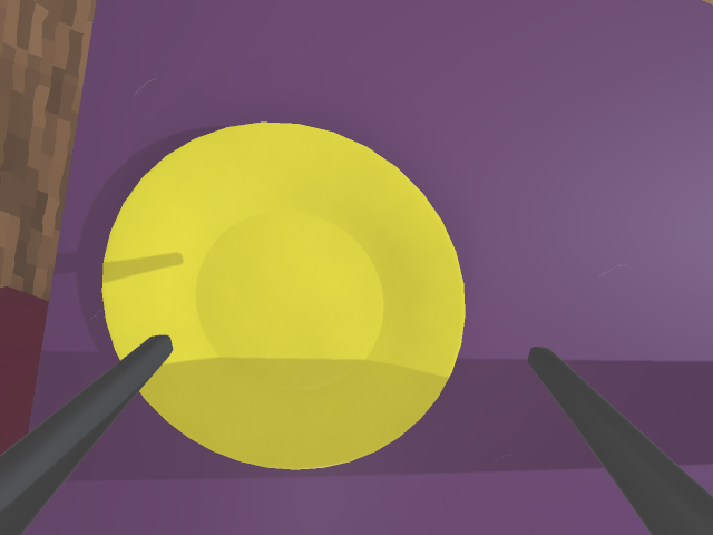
How far is the plate @ (285, 294) from me, looking through this camera? Use cm.
=> roughly 21.8 cm
Compare the depth of pixel (490, 180) and pixel (498, 440); which is closer to the camera?
=> pixel (490, 180)
Which is the far one, pixel (351, 479) or pixel (213, 244)?
=> pixel (351, 479)
How much distance lies between the plate @ (285, 294) and pixel (632, 308), point to point? Use cm.
=> roughly 23.7 cm
Looking at this photo, what's the depth of pixel (596, 295)? Use cm.
=> roughly 21.3 cm
Pixel (530, 295) — depth? Use cm.
=> roughly 21.5 cm
How far is pixel (632, 308) from where the picture was taken? Use cm.
=> roughly 21.4 cm
Checking: how far is pixel (213, 244) from pixel (530, 295)? Use cm.
=> roughly 21.9 cm
